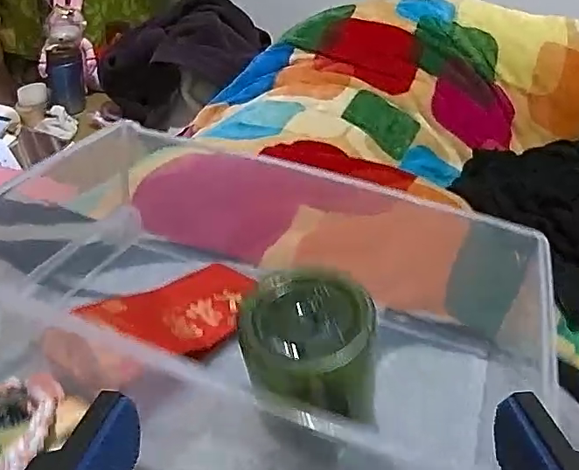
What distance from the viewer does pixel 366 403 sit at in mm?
167

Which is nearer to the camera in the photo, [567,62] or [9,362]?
[9,362]

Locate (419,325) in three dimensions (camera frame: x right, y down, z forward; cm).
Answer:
(7.4, 5.1, 29.8)

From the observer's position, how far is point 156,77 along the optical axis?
986 mm

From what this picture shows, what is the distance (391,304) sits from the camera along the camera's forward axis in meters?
0.291

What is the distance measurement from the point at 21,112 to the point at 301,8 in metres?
1.075

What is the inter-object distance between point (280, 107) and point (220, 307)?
0.474 m

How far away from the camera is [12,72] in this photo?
1.794 meters

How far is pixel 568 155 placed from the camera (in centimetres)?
65.9

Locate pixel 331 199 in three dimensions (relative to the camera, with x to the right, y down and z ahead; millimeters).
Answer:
(22, -18, 280)

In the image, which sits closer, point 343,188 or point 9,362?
point 9,362

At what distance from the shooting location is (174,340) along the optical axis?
0.247m

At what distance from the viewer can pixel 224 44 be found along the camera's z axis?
98.5 cm

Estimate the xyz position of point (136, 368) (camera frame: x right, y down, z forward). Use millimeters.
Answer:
(-49, 42, 163)

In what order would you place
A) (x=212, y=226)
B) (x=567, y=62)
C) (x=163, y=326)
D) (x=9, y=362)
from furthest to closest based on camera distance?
(x=567, y=62) > (x=212, y=226) > (x=163, y=326) > (x=9, y=362)

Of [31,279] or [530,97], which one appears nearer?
[31,279]

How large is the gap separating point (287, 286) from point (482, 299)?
14.9 cm

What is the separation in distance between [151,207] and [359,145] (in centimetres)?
37.9

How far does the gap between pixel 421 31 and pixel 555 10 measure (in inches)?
36.19

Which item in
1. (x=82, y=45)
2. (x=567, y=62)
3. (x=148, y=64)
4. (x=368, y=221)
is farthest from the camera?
(x=82, y=45)

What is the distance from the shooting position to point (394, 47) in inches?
31.00

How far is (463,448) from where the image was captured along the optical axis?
0.745ft

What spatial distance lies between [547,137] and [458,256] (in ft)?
1.983
